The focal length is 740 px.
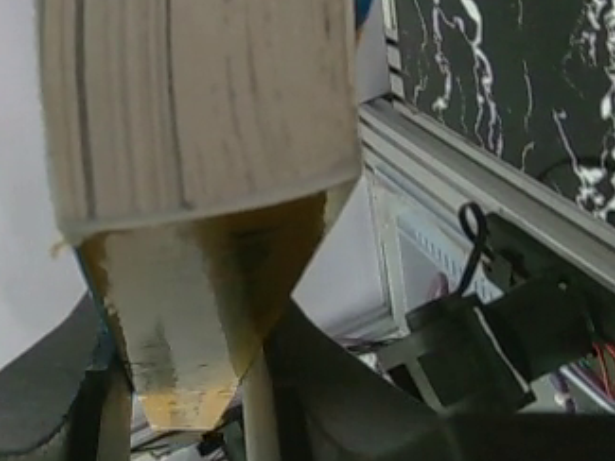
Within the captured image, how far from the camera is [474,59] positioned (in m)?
0.568

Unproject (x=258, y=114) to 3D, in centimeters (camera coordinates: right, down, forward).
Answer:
(-0.4, -1.0, 6.1)

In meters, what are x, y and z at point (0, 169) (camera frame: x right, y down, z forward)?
(-0.278, -0.055, 0.642)

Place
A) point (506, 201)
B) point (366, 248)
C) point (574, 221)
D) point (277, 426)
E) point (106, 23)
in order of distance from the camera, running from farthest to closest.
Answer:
1. point (366, 248)
2. point (506, 201)
3. point (574, 221)
4. point (277, 426)
5. point (106, 23)

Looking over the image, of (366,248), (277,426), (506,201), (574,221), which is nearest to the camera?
(277,426)

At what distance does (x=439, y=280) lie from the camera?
2.531ft

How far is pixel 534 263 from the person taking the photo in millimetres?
589

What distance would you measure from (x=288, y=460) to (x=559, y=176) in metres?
0.492

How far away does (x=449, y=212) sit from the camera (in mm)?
695

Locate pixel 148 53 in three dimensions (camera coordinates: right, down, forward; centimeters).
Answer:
(-1.3, -1.4, 5.9)

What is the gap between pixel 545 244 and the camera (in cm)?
57.3

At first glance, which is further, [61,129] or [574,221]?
[574,221]

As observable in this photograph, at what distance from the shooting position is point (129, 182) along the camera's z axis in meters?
0.060

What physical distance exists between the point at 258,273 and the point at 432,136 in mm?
624

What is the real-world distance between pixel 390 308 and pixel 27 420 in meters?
0.874

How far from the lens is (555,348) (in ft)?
1.788

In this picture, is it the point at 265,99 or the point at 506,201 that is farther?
the point at 506,201

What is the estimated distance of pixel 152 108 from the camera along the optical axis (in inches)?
2.33

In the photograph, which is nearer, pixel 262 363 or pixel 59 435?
pixel 59 435

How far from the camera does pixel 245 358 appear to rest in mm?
110

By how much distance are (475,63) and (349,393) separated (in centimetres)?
51.7

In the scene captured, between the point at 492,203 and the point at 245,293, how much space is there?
55.6cm
